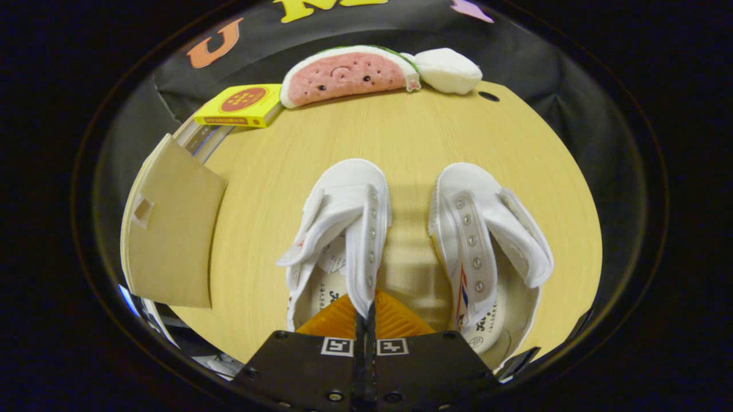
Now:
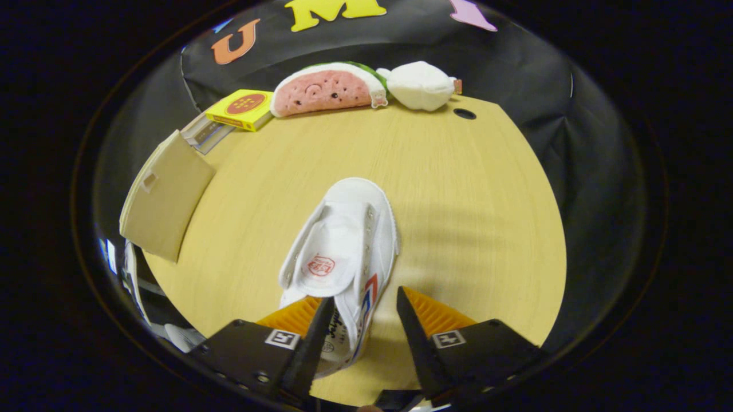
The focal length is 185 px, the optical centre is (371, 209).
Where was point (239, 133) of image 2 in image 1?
[241, 132]
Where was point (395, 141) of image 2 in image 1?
[452, 125]
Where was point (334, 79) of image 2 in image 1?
[365, 61]
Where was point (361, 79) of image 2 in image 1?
[393, 62]
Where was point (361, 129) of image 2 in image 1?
[409, 113]
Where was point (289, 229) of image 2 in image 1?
[395, 234]
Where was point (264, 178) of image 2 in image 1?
[316, 176]
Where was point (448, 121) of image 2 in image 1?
[479, 103]
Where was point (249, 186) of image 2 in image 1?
[297, 189]
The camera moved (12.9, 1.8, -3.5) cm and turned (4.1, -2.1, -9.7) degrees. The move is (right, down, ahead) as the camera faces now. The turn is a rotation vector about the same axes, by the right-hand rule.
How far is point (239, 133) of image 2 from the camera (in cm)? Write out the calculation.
Same point in image 1: (241, 132)
Lens distortion: too large to triangulate
Depth ≈ 41.7 cm
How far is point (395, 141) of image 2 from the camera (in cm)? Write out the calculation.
Same point in image 1: (452, 125)
Lens distortion: too large to triangulate
Depth ≈ 30.0 cm
